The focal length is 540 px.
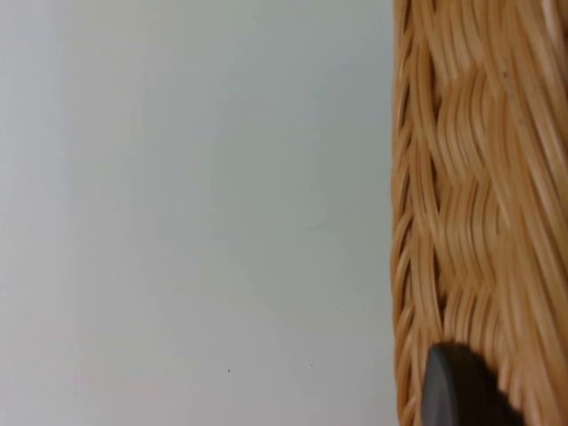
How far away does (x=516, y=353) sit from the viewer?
0.085m

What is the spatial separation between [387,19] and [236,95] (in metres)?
0.095

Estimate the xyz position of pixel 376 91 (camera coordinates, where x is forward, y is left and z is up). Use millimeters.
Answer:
(275, -45, 66)

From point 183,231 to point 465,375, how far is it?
0.517ft

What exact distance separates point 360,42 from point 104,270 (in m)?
0.167

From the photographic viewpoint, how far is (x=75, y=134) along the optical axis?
231mm

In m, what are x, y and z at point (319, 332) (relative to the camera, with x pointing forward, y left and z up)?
(0.242, -0.014, -0.049)

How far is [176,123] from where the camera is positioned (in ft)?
0.799

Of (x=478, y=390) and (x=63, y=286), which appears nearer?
(x=478, y=390)

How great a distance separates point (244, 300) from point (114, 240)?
0.060 metres

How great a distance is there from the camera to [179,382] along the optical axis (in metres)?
0.223

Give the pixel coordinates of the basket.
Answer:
(470, 177)

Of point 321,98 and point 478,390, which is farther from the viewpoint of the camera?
point 321,98

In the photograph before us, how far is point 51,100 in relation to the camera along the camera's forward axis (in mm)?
231

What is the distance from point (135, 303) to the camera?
22.4 cm

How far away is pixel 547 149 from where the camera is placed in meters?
0.081

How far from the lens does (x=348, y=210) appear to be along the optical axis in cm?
25.7
